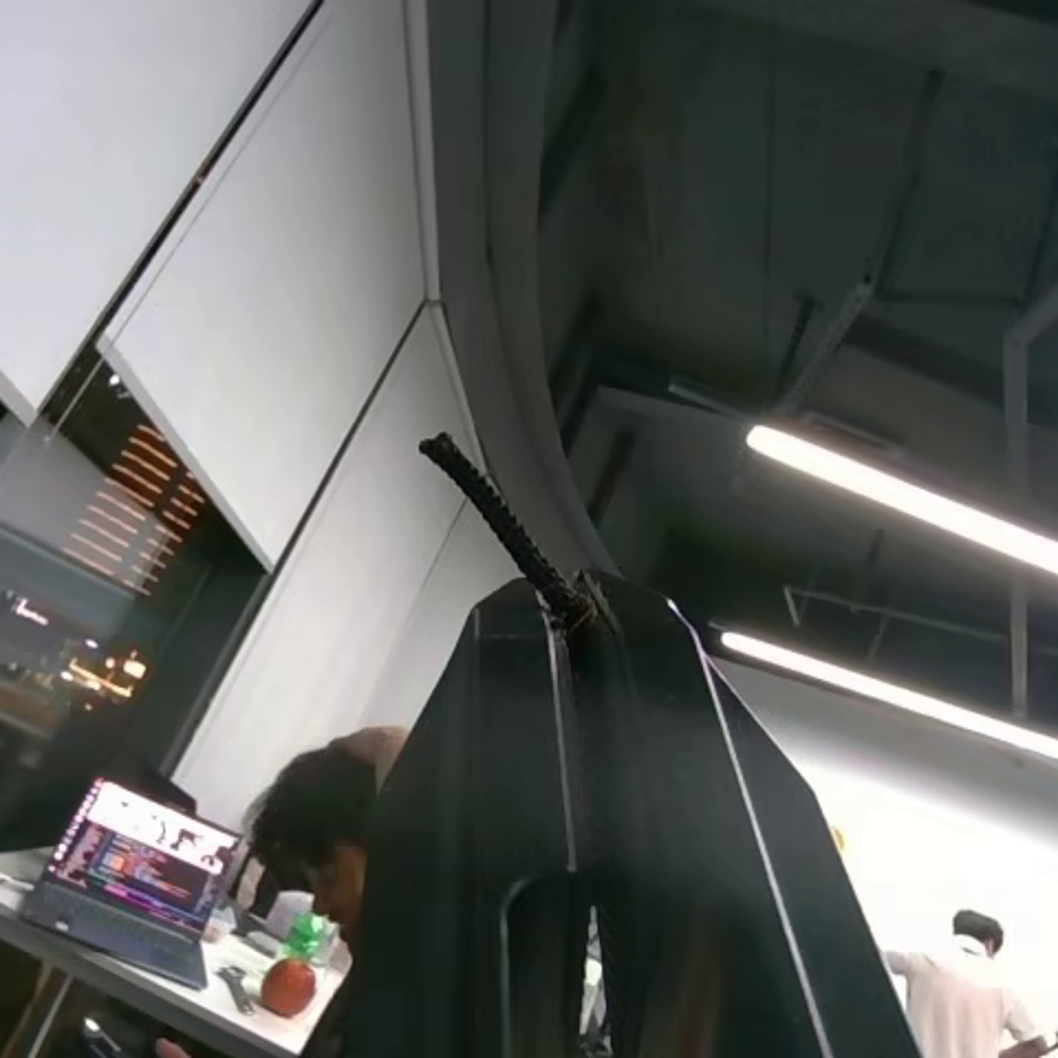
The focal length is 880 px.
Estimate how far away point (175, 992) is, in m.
1.218
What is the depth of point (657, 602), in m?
0.083
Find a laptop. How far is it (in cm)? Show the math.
Location: (137, 871)
Edge pixels: (58, 845), (211, 909)
Size in the image = √((211 − 58)² + (909 − 845)²) = 166 px
Physical size ≈ 27.5 cm
Distance = focal length × physical size / size in the image = 880 × 27.5 / 166 = 145.8 cm
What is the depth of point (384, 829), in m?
0.066
